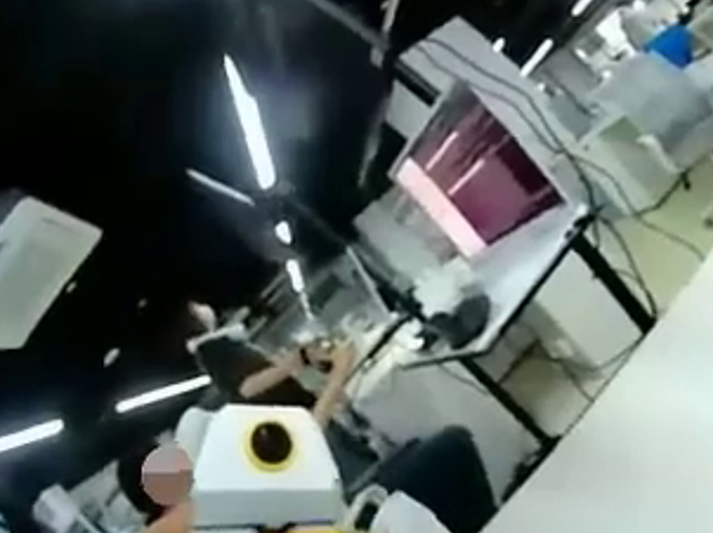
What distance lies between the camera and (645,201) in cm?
307.4

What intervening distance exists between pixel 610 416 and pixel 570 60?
544.5 centimetres

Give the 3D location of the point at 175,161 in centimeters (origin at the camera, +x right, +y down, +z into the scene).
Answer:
(-125.0, -78.4, 330.7)

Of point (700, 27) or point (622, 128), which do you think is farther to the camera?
point (622, 128)

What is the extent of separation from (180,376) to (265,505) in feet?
16.08

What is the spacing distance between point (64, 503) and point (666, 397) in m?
5.24

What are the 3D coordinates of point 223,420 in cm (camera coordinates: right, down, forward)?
(-6.7, 7.4, 23.3)

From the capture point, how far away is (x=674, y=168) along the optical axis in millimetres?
2112

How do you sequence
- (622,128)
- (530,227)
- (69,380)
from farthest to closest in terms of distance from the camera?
1. (69,380)
2. (622,128)
3. (530,227)

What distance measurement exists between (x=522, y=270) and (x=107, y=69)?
2.43 m

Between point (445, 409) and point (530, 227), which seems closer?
point (530, 227)

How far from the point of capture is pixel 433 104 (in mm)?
698

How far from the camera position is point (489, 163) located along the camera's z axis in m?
0.68

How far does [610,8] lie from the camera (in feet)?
14.56

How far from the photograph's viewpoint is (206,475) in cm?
21.3

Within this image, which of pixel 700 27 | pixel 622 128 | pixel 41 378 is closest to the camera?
pixel 700 27

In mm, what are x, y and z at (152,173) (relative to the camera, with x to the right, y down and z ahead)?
(-1373, -691, 3178)

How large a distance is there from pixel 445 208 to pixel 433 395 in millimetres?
1032

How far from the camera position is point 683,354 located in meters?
0.40

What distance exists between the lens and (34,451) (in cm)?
385.3

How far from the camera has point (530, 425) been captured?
4.979ft

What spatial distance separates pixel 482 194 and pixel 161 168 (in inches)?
117.04

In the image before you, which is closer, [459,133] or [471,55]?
[459,133]
